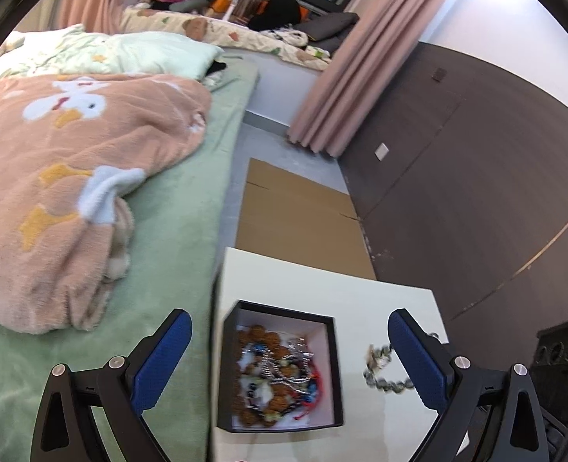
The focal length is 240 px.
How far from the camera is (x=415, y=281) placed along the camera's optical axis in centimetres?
87.1

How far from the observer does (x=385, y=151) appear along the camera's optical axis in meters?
1.263

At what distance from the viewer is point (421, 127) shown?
1.023 meters

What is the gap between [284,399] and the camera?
0.185 m

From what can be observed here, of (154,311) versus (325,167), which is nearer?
(154,311)

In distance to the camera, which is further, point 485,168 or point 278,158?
point 278,158

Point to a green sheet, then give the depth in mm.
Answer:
(177, 243), 278 mm

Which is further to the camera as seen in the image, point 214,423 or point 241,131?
point 241,131

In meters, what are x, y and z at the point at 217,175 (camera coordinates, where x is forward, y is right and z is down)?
(0.409, -0.118, -0.099)

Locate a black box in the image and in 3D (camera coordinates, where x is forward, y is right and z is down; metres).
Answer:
(336, 376), at (0.193, 0.049, 0.137)

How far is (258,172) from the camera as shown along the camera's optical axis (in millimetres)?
1253

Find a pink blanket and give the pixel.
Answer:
[71,188]

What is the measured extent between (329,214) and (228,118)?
83.7 centimetres

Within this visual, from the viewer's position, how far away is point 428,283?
807 mm

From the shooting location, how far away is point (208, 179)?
1.271ft

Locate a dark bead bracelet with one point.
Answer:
[381, 365]

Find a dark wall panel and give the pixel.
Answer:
(463, 165)

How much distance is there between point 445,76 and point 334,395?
1.442m

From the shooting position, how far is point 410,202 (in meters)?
1.010

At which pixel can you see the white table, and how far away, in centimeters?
(365, 294), 36.2 centimeters

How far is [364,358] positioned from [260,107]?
5.361 feet

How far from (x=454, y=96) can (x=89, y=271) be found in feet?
4.537

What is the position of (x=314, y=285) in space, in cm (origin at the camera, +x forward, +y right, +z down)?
(33.0, 4.2, 7.6)
